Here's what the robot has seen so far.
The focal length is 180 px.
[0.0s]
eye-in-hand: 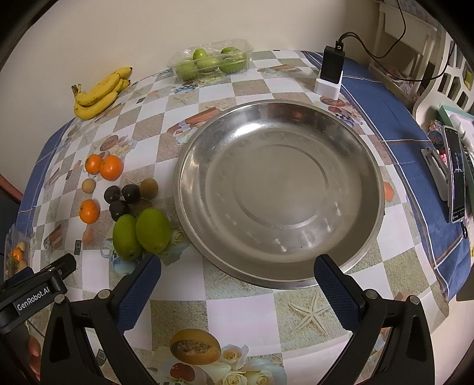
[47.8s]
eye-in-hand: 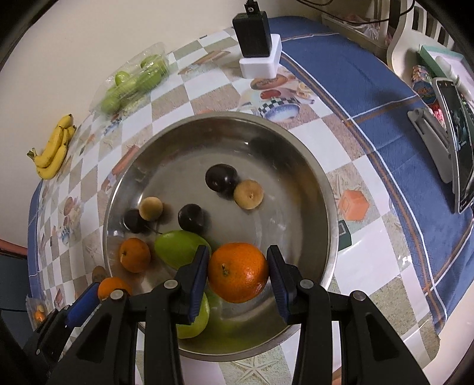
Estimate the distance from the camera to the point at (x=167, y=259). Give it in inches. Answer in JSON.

{"answer_in": 5.7}

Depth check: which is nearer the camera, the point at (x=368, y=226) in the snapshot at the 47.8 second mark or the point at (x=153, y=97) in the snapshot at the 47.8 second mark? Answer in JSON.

{"answer": "point at (x=368, y=226) in the snapshot at the 47.8 second mark"}

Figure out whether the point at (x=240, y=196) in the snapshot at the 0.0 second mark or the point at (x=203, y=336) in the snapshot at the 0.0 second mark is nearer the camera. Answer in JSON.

{"answer": "point at (x=203, y=336) in the snapshot at the 0.0 second mark"}

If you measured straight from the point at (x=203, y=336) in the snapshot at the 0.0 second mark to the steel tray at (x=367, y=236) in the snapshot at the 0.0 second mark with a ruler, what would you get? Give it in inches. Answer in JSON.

{"answer_in": 7.3}

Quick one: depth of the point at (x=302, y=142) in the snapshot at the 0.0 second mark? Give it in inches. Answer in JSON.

{"answer_in": 8.8}

